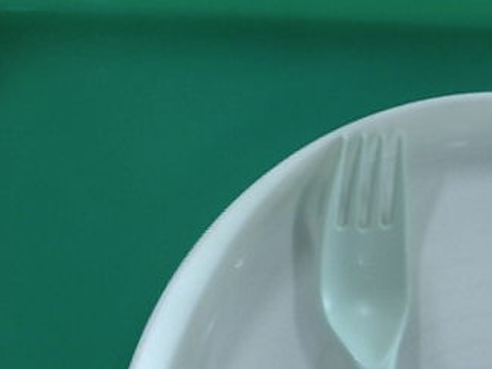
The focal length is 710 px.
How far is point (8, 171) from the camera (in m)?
0.188
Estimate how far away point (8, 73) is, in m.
0.191
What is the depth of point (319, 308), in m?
0.176
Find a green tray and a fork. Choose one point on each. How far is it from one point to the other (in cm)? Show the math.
Green tray: pixel (78, 60), depth: about 19.2 cm
Fork: pixel (366, 287), depth: about 17.5 cm
Gap in the image plane: about 9.7 cm
Depth gap = 19.2 - 17.5 = 1.7 cm
Straight-line distance = sqrt(gap in the image plane^2 + depth gap^2) = sqrt(9.7^2 + 1.7^2) = 9.8 cm
